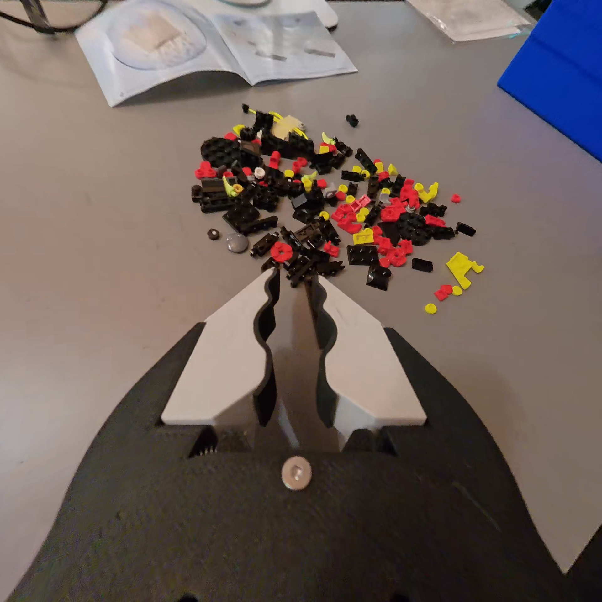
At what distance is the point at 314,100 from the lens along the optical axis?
26.1 cm

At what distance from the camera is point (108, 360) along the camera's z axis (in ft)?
0.463

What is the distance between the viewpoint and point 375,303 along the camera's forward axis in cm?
18.7

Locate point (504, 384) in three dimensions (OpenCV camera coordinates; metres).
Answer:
(0.146, 0.060, 0.181)

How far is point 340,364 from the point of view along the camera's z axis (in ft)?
0.259

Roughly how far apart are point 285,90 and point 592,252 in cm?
35.0

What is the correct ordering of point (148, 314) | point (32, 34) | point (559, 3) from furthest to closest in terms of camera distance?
point (559, 3) → point (32, 34) → point (148, 314)

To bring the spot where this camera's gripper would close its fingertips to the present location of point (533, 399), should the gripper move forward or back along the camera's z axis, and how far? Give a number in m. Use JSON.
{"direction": "forward", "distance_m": 0.029}

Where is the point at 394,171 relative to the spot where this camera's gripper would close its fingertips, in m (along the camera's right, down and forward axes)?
(0.088, -0.107, 0.085)

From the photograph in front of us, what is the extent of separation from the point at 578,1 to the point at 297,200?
0.370 meters

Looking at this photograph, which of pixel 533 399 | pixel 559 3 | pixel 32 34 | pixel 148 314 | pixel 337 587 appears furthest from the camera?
pixel 559 3

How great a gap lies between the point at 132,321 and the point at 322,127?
24.0 centimetres

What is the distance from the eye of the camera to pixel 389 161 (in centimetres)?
24.8

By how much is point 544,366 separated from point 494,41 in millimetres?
517

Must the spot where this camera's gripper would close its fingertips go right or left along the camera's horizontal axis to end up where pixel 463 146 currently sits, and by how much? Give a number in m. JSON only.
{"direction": "right", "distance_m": 0.179}

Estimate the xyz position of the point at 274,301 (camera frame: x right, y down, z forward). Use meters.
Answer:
(-0.011, 0.000, 0.108)

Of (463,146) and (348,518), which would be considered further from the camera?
(463,146)

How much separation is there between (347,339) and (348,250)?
122 millimetres

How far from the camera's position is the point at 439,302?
0.197 metres

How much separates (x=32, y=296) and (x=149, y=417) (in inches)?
5.73

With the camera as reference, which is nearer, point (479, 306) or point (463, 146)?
point (479, 306)

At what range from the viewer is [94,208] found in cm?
17.3

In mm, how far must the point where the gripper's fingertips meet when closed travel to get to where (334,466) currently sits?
112

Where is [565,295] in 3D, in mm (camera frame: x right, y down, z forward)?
(235, -5, 225)

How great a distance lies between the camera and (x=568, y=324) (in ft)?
0.697

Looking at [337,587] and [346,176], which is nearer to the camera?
[337,587]

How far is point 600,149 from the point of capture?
31.1 cm
